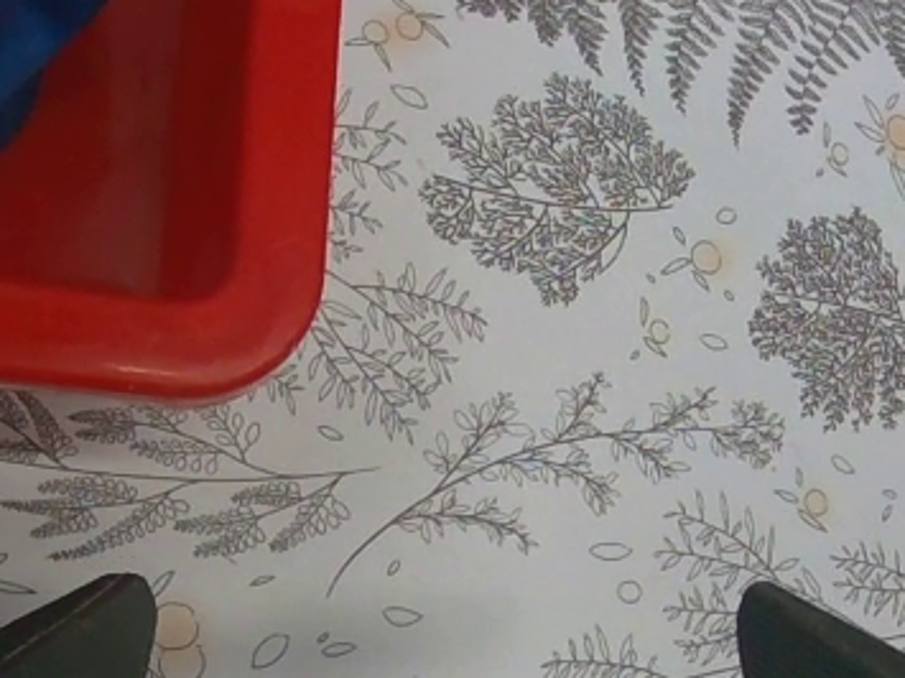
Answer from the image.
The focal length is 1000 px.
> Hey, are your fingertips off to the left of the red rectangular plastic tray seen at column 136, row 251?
no
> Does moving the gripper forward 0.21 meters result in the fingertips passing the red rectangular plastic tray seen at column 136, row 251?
yes
